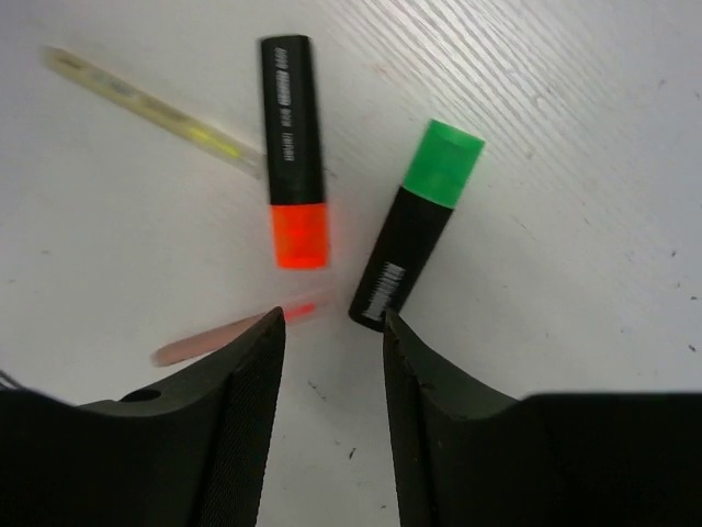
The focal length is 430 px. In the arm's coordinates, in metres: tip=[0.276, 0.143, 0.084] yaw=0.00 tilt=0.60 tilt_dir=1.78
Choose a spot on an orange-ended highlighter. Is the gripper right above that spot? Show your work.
Orange-ended highlighter: pixel (293, 145)
Going straight down, the gripper lands at: (360, 257)
Offset right in the image ≈ -0.029 m
Offset up in the image ≈ 0.055 m
Image right, in the arm's axes = (cos(yaw), sin(yaw)) = (cos(0.00), sin(0.00)) = (1.000, 0.000)
Image up, in the arm's axes = (-sin(yaw), cos(yaw)) = (0.000, 1.000)
Move = offset right × image right + offset up × image up = -0.029 × (1.000, 0.000) + 0.055 × (0.000, 1.000) = (-0.029, 0.055) m
Target = tip + move = (0.276, 0.143) + (-0.029, 0.055) = (0.247, 0.198) m
Length of the move = √((-0.029)² + 0.055²) = 0.062 m
Lined up (within 0.02 m)? 0.062 ≥ 0.02, so no
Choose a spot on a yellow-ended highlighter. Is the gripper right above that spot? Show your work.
Yellow-ended highlighter: pixel (64, 63)
Going straight down, the gripper lands at: (360, 257)
Offset right in the image ≈ -0.146 m
Offset up in the image ≈ 0.094 m
Image right, in the arm's axes = (cos(yaw), sin(yaw)) = (cos(0.00), sin(0.00)) = (1.000, 0.000)
Image up, in the arm's axes = (-sin(yaw), cos(yaw)) = (0.000, 1.000)
Move = offset right × image right + offset up × image up = -0.146 × (1.000, 0.000) + 0.094 × (0.000, 1.000) = (-0.146, 0.094) m
Target = tip + move = (0.276, 0.143) + (-0.146, 0.094) = (0.130, 0.237) m
Length of the move = √((-0.146)² + 0.094²) = 0.174 m
Lined up (within 0.02 m)? 0.174 ≥ 0.02, so no
